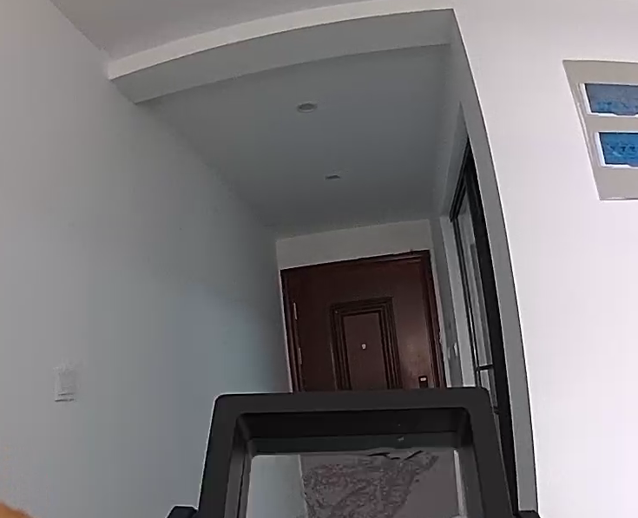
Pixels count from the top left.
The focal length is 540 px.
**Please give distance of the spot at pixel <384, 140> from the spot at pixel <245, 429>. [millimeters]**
2870mm

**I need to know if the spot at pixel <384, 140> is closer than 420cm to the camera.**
yes

